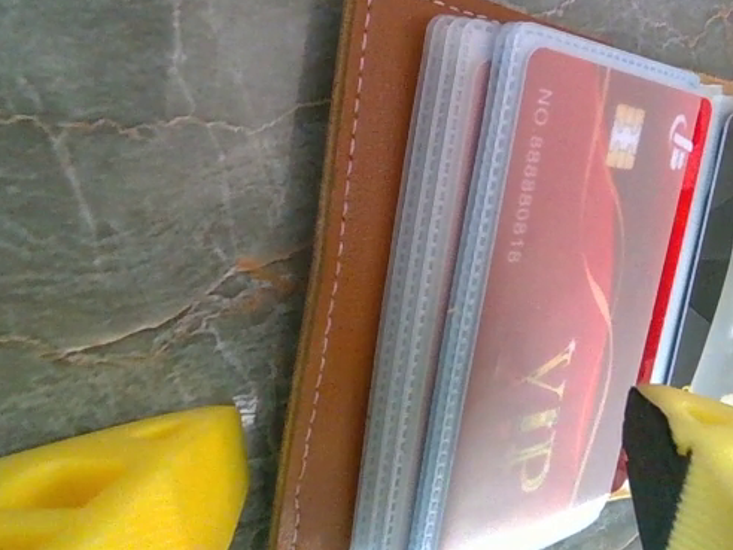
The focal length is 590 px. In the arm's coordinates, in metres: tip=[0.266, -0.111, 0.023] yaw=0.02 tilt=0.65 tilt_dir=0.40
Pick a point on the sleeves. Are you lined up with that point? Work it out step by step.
Sleeves: at (425, 483)
Where the gripper would land if lowered straight down: (438, 416)
Gap right in the image ≈ -0.002 m
Gap up in the image ≈ -0.012 m
Image right, in the arm's axes = (cos(yaw), sin(yaw)) = (cos(0.02), sin(0.02)) = (1.000, 0.020)
Image up, in the arm's axes = (-sin(yaw), cos(yaw)) = (-0.020, 1.000)
Move = gap right × image right + gap up × image up = -0.002 × (1.000, 0.020) + (-0.012) × (-0.020, 1.000) = (-0.002, -0.012) m
Goal = tip + move = (0.266, -0.111) + (-0.002, -0.012) = (0.264, -0.123) m
Distance to move = √((-0.002)² + (-0.012)²) = 0.012 m
Lined up (within 0.02 m)? 0.012 < 0.02, so yes
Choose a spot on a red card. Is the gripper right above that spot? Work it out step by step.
Red card: at (587, 289)
Where the gripper would land if lowered straight down: (438, 416)
Gap right in the image ≈ 0.031 m
Gap up in the image ≈ 0.014 m
Image right, in the arm's axes = (cos(yaw), sin(yaw)) = (cos(0.02), sin(0.02)) = (1.000, 0.020)
Image up, in the arm's axes = (-sin(yaw), cos(yaw)) = (-0.020, 1.000)
Move = gap right × image right + gap up × image up = 0.031 × (1.000, 0.020) + 0.014 × (-0.020, 1.000) = (0.031, 0.015) m
Goal = tip + move = (0.266, -0.111) + (0.031, 0.015) = (0.297, -0.096) m
Distance to move = √(0.031² + 0.015²) = 0.034 m
Lined up (within 0.02 m)? 0.034 ≥ 0.02, so no
